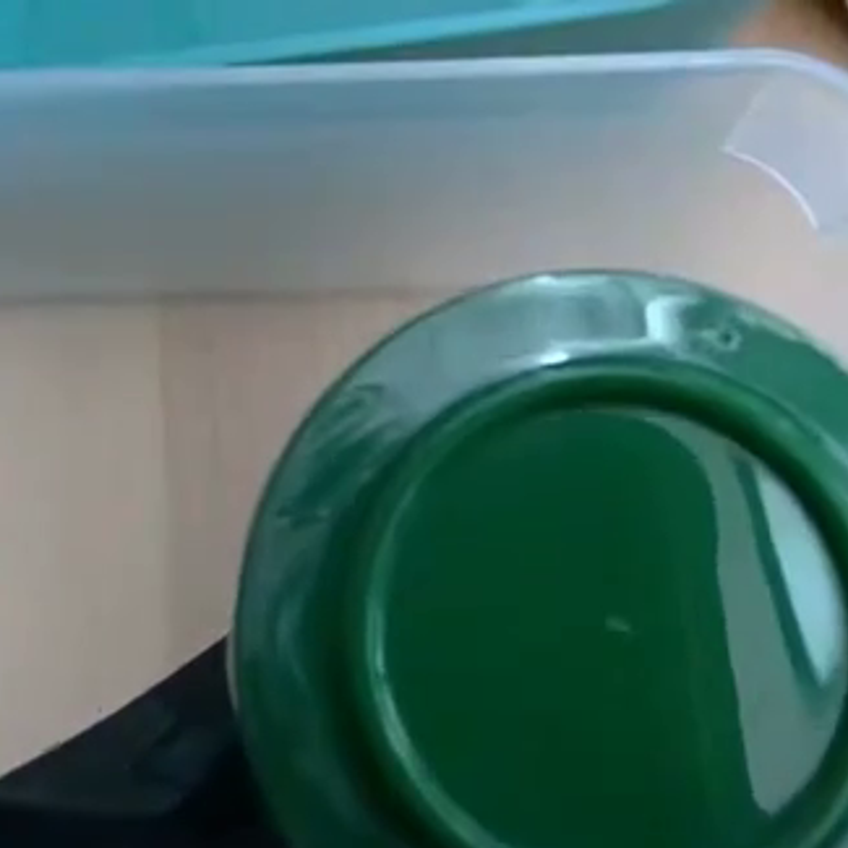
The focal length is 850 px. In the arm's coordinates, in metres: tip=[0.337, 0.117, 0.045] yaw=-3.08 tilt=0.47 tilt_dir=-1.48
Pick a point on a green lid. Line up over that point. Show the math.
Green lid: pixel (606, 588)
Where the gripper would land: (517, 612)
Error right in the picture: about 0.002 m
Error up in the picture: about 0.005 m
Picture right, in the arm's axes = (cos(yaw), sin(yaw)) = (cos(-3.08), sin(-3.08)) = (-0.998, -0.062)
Picture up, in the arm's axes = (-sin(yaw), cos(yaw)) = (0.062, -0.998)
Move = error right * picture right + error up * picture up = 0.002 * (-0.998, -0.062) + 0.005 * (0.062, -0.998) = (-0.002, -0.005) m
New position = tip + move = (0.337, 0.117) + (-0.002, -0.005) = (0.335, 0.112) m
Length of the move = sqrt((-0.002)^2 + (-0.005)^2) = 0.005 m
Already lined up (within 0.02 m)? 0.005 < 0.02, so yes
